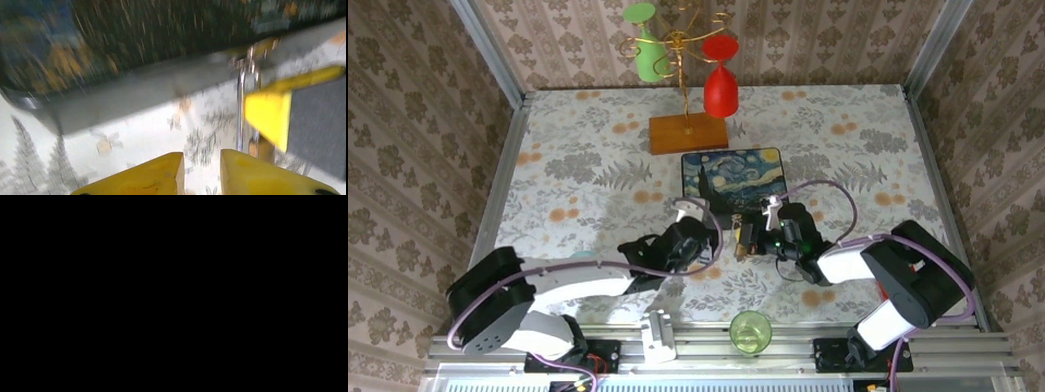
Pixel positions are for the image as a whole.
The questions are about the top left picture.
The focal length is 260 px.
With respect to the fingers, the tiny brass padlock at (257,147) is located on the right.
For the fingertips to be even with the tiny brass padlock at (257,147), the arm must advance 0.069 metres.
